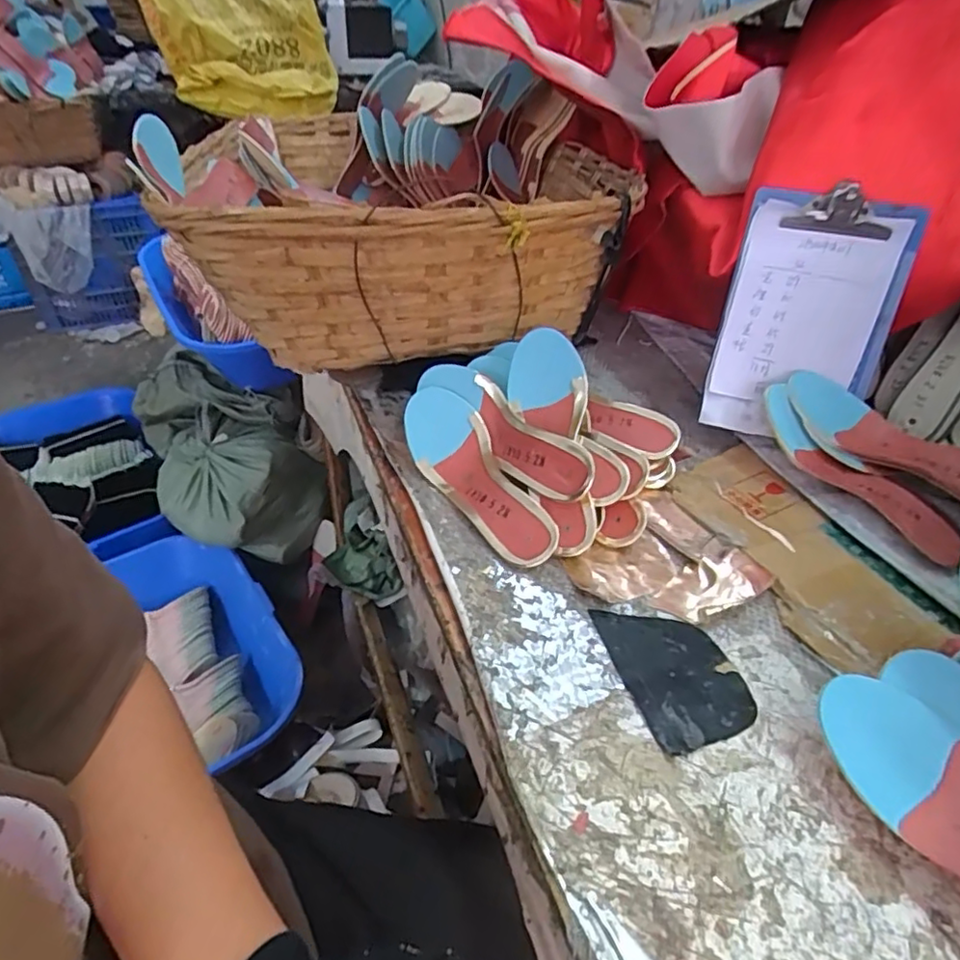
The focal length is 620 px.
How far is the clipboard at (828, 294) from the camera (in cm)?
55.6
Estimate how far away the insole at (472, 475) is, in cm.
53.8
